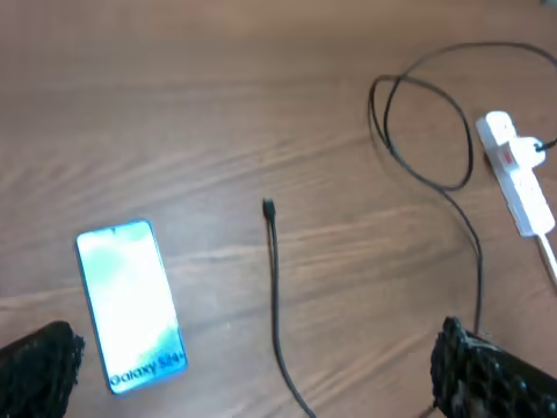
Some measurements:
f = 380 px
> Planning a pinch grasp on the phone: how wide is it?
Roughly 2.9 in.
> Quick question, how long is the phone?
Roughly 6.2 in.
